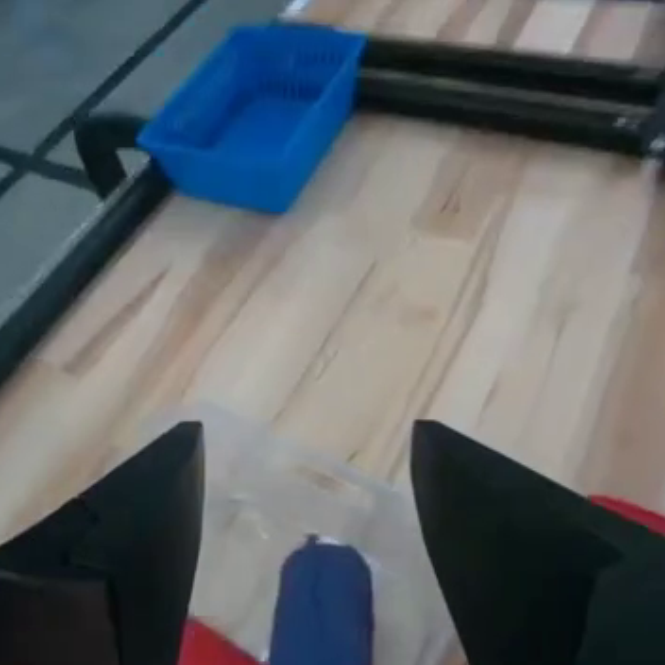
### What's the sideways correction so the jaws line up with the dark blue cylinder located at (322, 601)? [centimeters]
1.3cm to the right.

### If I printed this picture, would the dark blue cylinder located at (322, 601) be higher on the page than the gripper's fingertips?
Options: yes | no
no

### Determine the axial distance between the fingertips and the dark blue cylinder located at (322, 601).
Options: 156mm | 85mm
85mm

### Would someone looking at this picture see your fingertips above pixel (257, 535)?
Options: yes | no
yes

